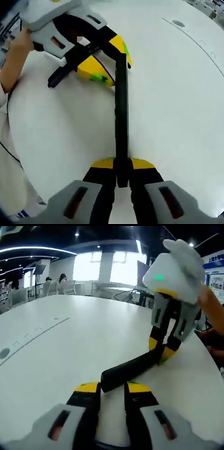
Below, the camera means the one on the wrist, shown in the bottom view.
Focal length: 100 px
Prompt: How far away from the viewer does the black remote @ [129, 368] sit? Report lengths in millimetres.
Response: around 130 millimetres

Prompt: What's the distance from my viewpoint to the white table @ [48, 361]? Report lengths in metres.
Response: around 0.149 metres

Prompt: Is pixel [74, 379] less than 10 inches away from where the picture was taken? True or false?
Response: true

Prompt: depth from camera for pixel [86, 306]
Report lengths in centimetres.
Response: around 46.1 centimetres

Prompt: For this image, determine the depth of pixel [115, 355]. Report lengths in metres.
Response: around 0.193 metres

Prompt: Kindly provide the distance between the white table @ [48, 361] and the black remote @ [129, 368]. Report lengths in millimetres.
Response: around 142 millimetres

